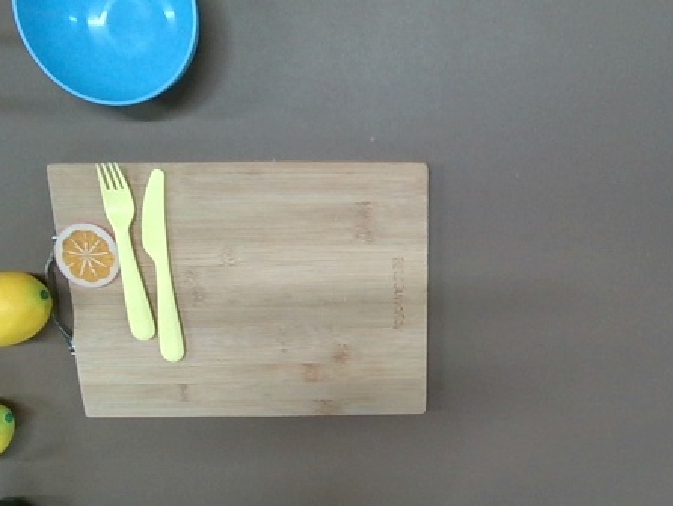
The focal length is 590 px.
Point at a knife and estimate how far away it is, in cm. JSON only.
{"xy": [153, 206], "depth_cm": 50.8}
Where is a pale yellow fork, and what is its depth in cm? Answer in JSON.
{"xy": [116, 195], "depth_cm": 50.2}
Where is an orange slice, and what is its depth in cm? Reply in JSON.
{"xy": [86, 256], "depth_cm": 51.7}
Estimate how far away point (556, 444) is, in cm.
59.9
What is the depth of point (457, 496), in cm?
61.0
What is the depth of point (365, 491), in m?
0.605
